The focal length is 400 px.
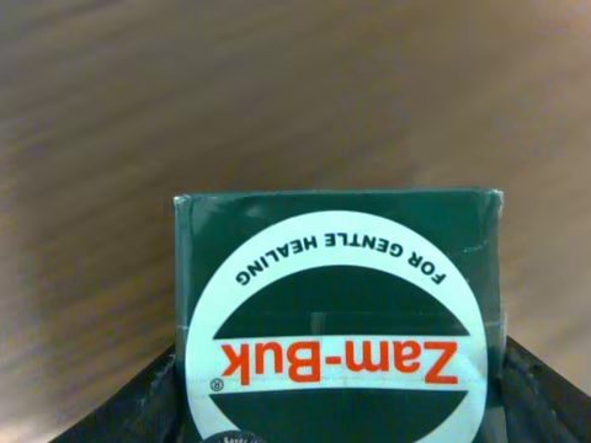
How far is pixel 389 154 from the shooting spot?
0.346 feet

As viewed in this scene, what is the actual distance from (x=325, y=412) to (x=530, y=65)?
0.108 m

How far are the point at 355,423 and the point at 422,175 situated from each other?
0.215 ft

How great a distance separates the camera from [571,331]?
0.387ft

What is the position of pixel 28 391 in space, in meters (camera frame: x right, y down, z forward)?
(-0.060, 0.038, 0.095)

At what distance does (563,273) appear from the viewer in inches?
4.55

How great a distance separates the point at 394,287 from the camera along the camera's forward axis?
0.240ft

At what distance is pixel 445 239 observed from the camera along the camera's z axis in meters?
0.073

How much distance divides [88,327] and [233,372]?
0.044m

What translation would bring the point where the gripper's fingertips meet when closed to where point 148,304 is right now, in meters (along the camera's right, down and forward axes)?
(-0.043, -0.014, 0.005)

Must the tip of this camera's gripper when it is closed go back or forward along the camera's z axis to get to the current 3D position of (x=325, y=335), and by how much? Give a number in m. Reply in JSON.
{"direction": "back", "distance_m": 0.022}

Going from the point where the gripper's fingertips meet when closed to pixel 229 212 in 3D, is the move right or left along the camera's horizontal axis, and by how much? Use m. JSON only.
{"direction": "left", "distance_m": 0.020}

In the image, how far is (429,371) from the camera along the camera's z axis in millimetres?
71

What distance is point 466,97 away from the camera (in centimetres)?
10.8

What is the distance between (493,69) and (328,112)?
1.98 inches

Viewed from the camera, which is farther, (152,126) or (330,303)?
(152,126)

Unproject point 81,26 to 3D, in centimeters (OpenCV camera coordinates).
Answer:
(-4.7, -4.3, 9.1)

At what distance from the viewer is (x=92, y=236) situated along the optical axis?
0.095 meters

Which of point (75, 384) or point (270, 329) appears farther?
point (75, 384)

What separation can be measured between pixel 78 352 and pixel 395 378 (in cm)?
7.3

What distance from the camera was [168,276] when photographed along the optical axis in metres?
0.100

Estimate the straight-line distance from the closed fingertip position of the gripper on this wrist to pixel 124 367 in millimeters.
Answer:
49

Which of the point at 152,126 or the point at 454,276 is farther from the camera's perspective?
the point at 152,126

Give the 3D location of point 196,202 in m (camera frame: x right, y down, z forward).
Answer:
(-0.018, -0.004, 0.076)

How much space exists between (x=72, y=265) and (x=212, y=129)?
0.146 feet
